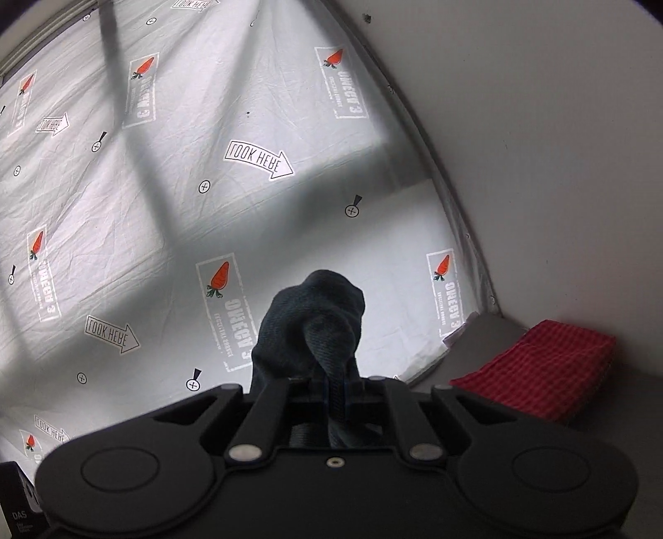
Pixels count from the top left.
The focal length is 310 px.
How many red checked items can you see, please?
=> Just one.
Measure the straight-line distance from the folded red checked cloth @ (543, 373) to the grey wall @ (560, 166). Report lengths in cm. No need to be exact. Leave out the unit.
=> 32
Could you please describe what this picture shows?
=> A black gripper is in front of a bunched dark grey-blue fabric, with a pale sheet printed with carrots and arrows behind it and a red checked item lying to the right.
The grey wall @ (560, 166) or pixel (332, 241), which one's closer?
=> grey wall @ (560, 166)
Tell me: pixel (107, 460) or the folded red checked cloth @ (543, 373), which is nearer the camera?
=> pixel (107, 460)
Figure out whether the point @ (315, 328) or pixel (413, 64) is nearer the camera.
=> point @ (315, 328)
